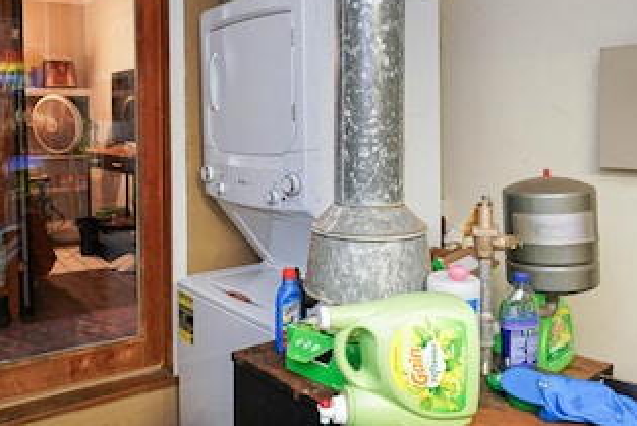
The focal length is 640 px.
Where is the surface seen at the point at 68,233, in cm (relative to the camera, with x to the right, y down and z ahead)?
(-94, 7, 239)

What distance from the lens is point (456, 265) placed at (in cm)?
139

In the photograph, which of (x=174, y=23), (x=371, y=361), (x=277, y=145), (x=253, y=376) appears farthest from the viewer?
(x=174, y=23)

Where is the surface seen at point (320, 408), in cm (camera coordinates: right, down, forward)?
(0, 34, 117)

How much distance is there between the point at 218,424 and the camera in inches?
86.7

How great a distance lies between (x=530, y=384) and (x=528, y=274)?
0.27 m

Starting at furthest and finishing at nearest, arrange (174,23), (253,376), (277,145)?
1. (174,23)
2. (277,145)
3. (253,376)

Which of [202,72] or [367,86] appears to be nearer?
[367,86]

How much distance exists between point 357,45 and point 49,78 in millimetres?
1328

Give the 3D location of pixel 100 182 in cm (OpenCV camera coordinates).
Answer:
(-84, -12, 243)

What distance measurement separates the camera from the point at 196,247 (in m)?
2.55

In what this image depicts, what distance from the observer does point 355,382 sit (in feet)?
3.82

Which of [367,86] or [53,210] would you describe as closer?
[367,86]

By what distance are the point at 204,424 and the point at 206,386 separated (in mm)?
138

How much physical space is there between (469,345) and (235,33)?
1.41 m

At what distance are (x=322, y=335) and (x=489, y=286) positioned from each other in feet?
1.27

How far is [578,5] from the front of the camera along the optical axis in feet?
6.61

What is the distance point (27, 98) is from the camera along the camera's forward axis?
221cm

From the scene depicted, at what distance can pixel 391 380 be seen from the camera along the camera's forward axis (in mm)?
1131

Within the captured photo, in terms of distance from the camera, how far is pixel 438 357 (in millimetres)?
1151

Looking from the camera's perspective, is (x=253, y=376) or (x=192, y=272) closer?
(x=253, y=376)

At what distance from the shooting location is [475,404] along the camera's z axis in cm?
120

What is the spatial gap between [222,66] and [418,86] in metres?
0.70
